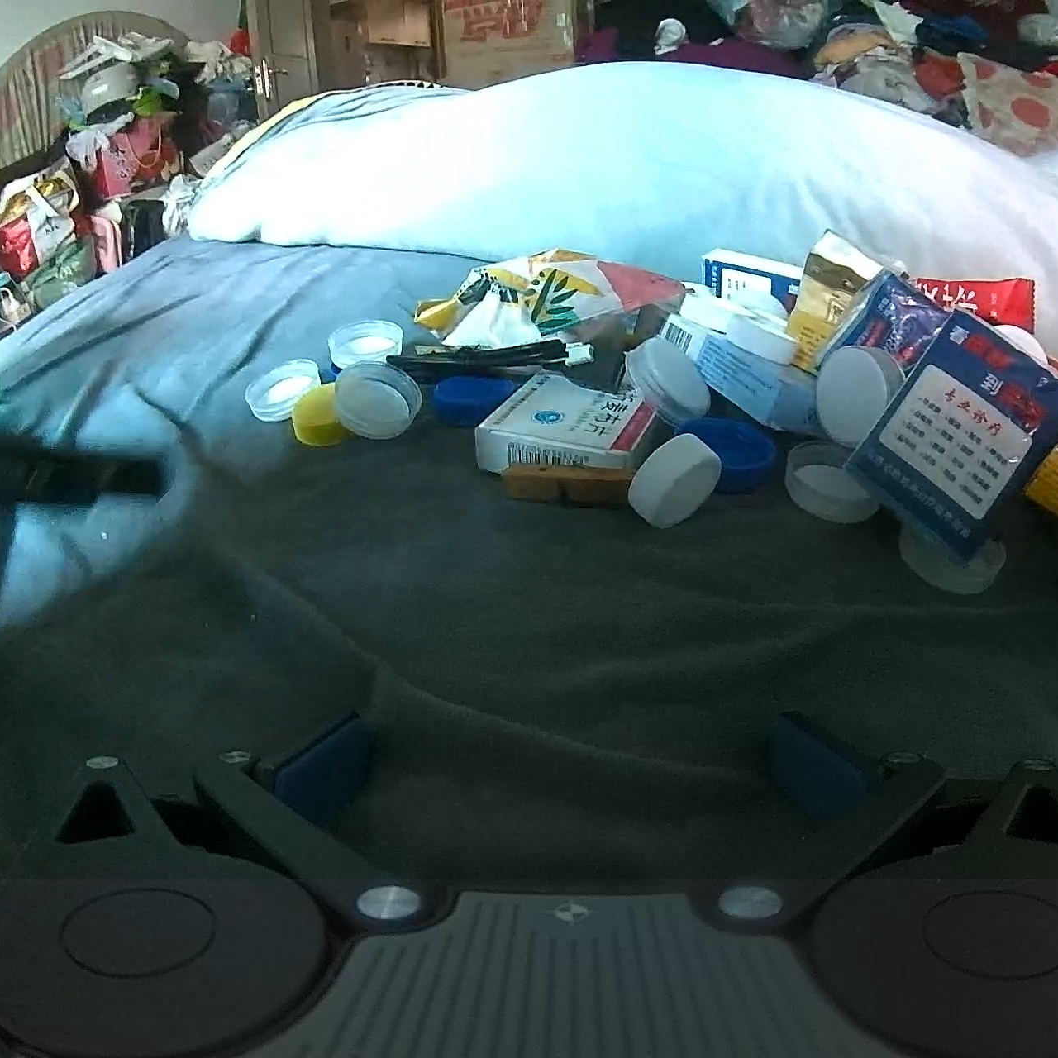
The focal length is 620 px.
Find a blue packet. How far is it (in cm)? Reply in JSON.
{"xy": [962, 431], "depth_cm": 17.8}
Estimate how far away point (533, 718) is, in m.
0.158
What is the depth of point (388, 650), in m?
0.178
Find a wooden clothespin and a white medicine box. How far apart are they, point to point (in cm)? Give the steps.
Wooden clothespin: pixel (566, 487), depth ≈ 22.3 cm
White medicine box: pixel (566, 424), depth ≈ 23.1 cm
Gap across the image ≈ 2.6 cm
Depth gap = 23.1 - 22.3 = 0.8 cm
Straight-line distance = √(gap across the image² + depth gap²) = √(2.6² + 0.8²) = 2.7 cm
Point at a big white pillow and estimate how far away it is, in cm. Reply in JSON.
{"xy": [691, 166], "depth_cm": 32.7}
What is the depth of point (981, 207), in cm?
23.4
